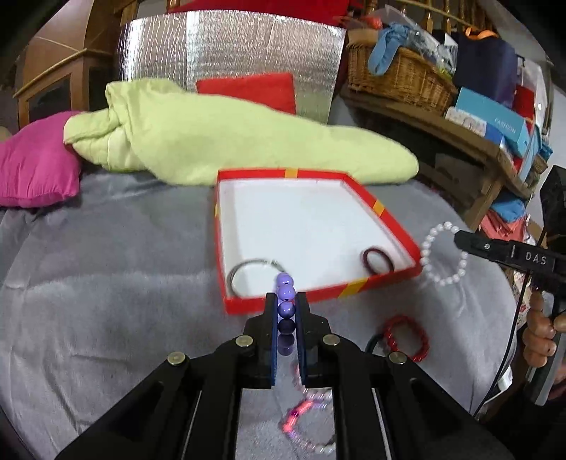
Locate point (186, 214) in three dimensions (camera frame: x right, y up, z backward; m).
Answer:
(-0.150, 0.044, -0.314)

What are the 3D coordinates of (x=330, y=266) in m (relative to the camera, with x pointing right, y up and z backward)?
(0.058, -0.028, -0.260)

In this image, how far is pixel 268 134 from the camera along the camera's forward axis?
0.380 metres

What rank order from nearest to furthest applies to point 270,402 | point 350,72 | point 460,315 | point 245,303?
point 270,402 → point 245,303 → point 460,315 → point 350,72

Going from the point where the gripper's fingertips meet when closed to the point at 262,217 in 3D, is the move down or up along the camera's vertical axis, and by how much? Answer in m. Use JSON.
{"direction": "up", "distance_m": 0.072}

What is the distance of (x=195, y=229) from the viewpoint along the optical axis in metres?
0.291

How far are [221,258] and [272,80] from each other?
0.850 metres

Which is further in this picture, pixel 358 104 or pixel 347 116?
pixel 347 116

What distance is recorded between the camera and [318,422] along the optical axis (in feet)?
0.430

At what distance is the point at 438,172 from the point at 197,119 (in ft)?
2.882

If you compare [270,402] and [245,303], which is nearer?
[270,402]

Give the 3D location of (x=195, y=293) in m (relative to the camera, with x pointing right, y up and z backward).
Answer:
(-0.094, -0.054, -0.216)

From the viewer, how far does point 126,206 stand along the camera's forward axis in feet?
1.039

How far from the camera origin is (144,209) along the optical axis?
1.018 ft

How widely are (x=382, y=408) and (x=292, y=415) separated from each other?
124 mm

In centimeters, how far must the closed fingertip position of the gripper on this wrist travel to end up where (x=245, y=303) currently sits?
7.2

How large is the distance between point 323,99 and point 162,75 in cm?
73.7

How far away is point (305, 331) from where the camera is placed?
8.1 centimetres

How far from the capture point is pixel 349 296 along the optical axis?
0.232 meters

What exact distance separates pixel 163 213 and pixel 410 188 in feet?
1.978

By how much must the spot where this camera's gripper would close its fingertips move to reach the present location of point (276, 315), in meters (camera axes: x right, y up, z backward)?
(-0.003, 0.002, 0.034)

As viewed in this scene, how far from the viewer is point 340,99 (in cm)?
91.6

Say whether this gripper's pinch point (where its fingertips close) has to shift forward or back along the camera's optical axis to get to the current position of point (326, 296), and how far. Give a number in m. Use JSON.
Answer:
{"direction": "forward", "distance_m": 0.089}

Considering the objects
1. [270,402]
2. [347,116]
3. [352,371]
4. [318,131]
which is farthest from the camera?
[347,116]

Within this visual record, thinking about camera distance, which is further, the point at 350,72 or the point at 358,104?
the point at 358,104

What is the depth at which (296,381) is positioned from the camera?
0.519 feet

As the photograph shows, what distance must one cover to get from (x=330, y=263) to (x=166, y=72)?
0.969 metres
